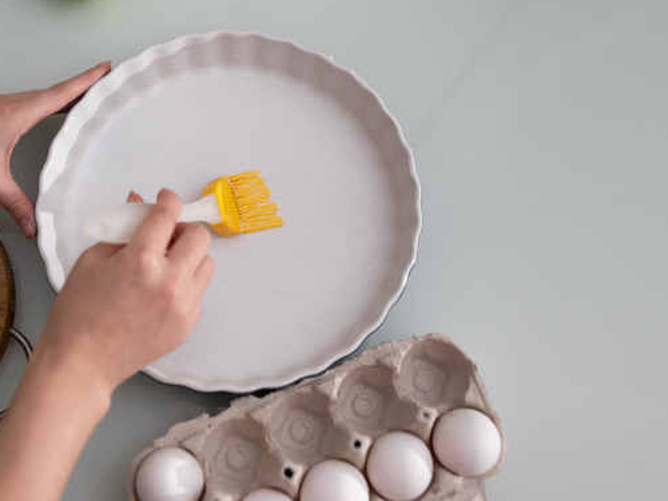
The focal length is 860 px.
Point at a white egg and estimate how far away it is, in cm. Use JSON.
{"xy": [466, 441], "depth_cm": 56.6}
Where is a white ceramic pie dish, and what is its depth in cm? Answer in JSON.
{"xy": [303, 174], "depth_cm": 67.0}
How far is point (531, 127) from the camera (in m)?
0.72
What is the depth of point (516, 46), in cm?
74.3
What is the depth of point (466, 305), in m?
0.68
